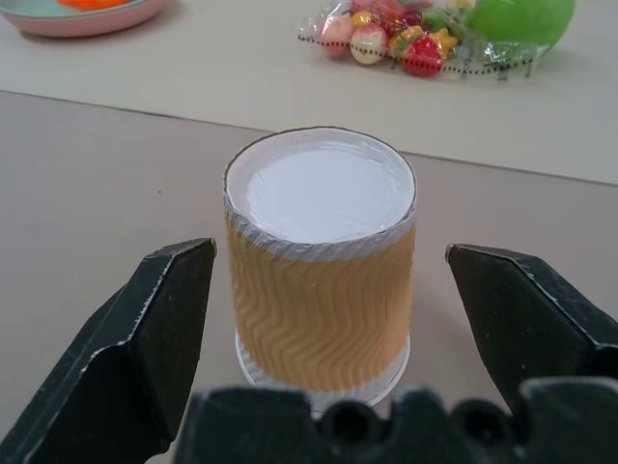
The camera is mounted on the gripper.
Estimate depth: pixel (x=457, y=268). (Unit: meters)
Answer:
0.104 m
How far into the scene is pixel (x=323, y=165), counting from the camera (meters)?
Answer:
0.122 m
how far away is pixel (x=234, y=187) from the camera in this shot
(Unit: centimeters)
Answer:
11.1 cm
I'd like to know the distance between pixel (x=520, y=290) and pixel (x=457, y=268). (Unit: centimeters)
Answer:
3.3 cm
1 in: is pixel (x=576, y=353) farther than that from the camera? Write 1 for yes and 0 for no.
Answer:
1
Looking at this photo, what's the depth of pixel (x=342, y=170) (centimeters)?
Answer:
12.0 cm
